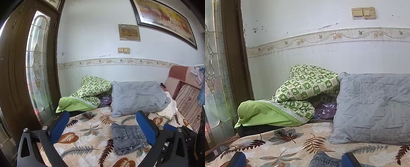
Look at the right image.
Prompt: What is the distance between the camera and point 269,15, in centimeters? A rough figure will do. Don't use digits.
Response: one hundred twenty-three centimetres

Prompt: What is the distance between the camera and point 236,34, in centimeters? A rough figure will do. Don't use digits.
Response: one hundred twenty centimetres

Prompt: What is the distance between the camera and the grey pillow at 391,109, in centimeters? A rough figure will do. Don't use digits.
Response: fifty-eight centimetres

Prompt: What is the distance between the camera and point 315,92, in centimeters? A rough figure will do. Don't use digits.
Response: eighty-two centimetres

